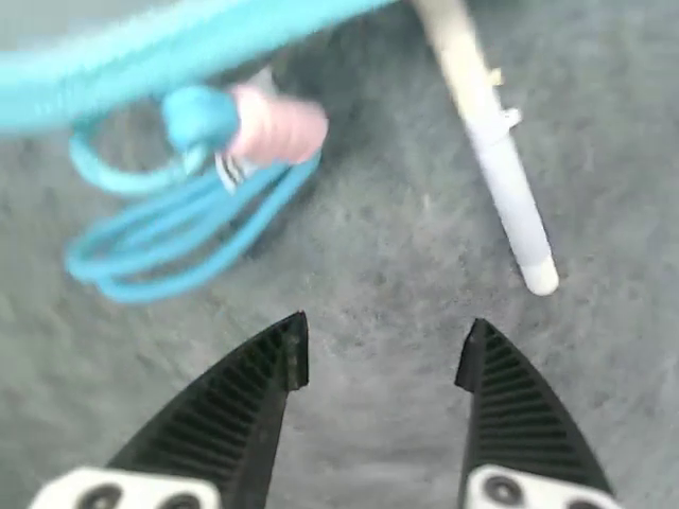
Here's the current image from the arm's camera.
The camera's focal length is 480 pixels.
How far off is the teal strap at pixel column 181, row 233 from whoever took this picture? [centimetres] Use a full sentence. The estimated depth of the teal strap at pixel column 181, row 233 from the camera is 15.8cm.
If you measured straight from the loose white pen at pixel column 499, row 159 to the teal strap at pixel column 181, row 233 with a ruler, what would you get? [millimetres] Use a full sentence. As the crow flies, the loose white pen at pixel column 499, row 159 to the teal strap at pixel column 181, row 233 is 109mm.
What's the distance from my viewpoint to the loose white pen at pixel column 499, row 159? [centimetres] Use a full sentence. From the viewpoint of this photo, the loose white pen at pixel column 499, row 159 is 16.3cm away.
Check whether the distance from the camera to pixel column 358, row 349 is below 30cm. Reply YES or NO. YES
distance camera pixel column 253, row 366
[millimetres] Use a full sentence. Relative to the camera, pixel column 253, row 366 sits at a depth of 110mm.
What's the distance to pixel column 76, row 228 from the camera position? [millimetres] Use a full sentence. In this image, the depth of pixel column 76, row 228 is roughly 157mm.
